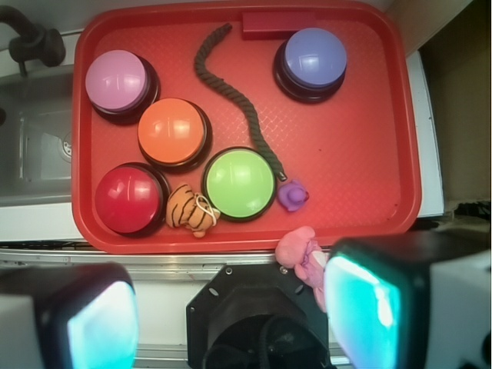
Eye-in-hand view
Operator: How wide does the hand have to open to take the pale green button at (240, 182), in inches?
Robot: 2.9
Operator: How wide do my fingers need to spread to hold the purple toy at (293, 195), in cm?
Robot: 3.2
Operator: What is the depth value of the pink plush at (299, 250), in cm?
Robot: 27.0
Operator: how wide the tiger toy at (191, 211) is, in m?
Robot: 0.057
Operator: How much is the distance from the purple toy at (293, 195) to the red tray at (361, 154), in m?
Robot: 0.103
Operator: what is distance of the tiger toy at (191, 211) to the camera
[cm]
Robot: 27.5
